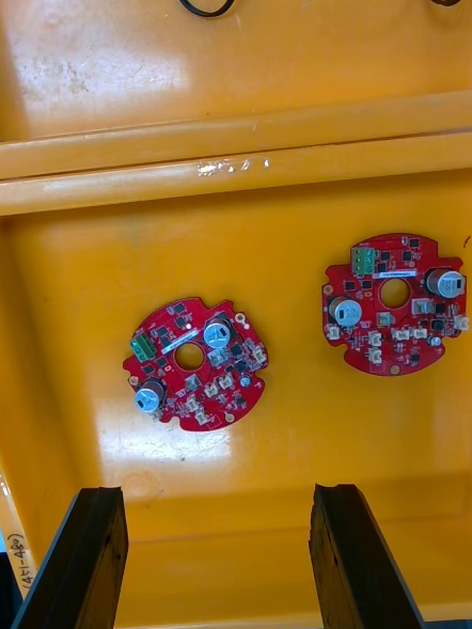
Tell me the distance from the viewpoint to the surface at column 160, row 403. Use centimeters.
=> Around 27.6 cm.
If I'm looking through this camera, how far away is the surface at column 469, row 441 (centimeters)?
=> Around 31.6 cm.
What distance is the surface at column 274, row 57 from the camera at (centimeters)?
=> Around 22.4 cm.
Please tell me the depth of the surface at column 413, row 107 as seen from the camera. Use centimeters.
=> Around 17.6 cm.
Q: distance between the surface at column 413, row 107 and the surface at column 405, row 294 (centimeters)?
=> Around 12.4 cm.
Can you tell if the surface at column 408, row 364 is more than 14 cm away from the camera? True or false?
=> True.
